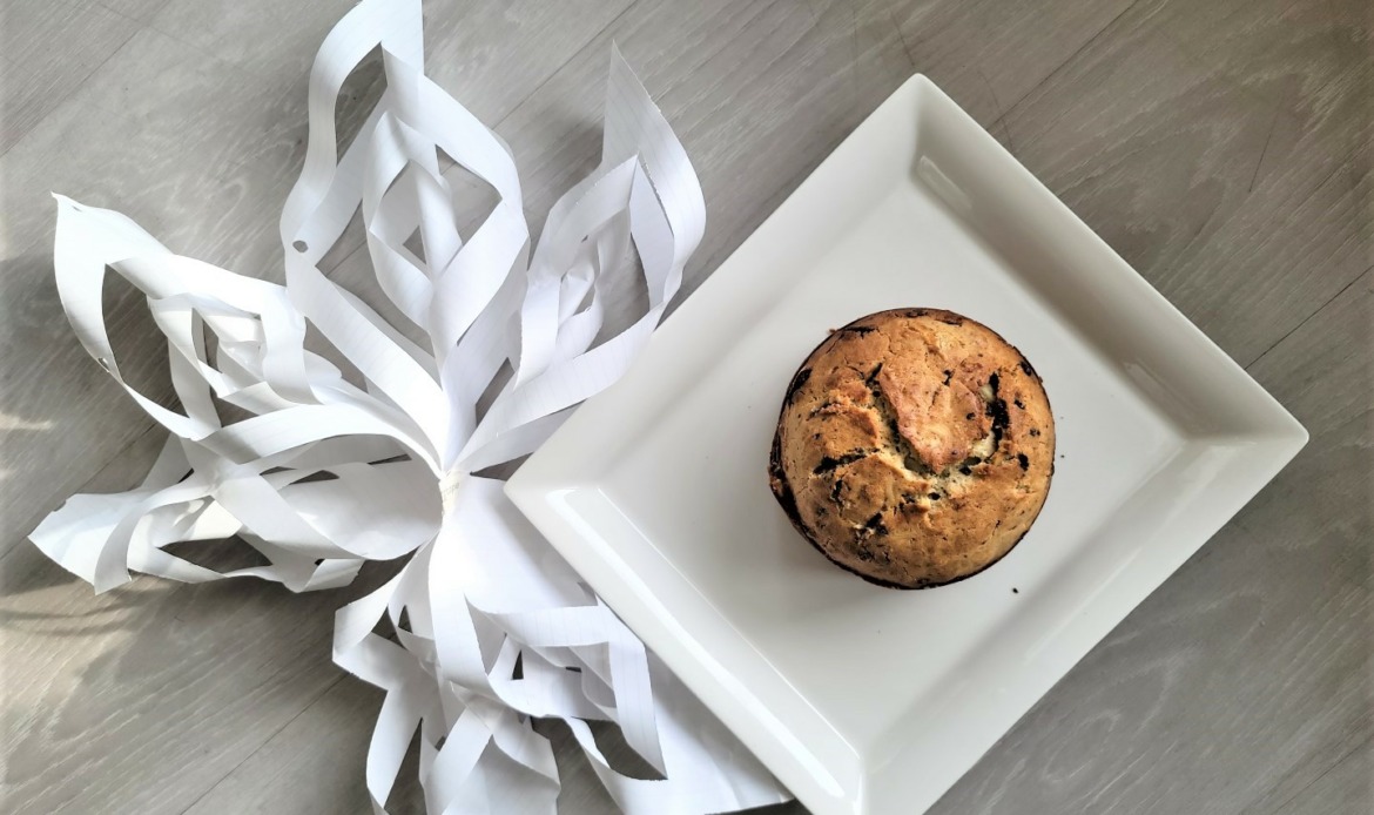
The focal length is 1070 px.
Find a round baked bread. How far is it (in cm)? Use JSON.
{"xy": [913, 449], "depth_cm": 30.9}
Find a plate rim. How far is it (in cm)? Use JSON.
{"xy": [665, 622], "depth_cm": 35.6}
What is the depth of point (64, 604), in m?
0.384
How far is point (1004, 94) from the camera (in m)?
0.374
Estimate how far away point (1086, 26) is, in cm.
37.1
